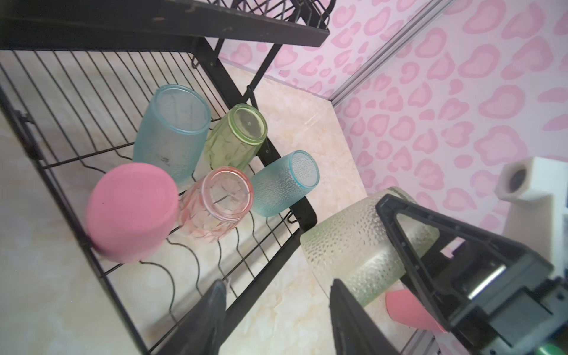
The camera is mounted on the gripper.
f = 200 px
Input: Work out how far the dimpled yellow-green cup at x=353, y=246 is from the camera's viewpoint.
Output: 160 millimetres
Input: Am I to the right of the dimpled yellow-green cup at x=353, y=246, meaning I should slide left? Return a boolean.
Output: false
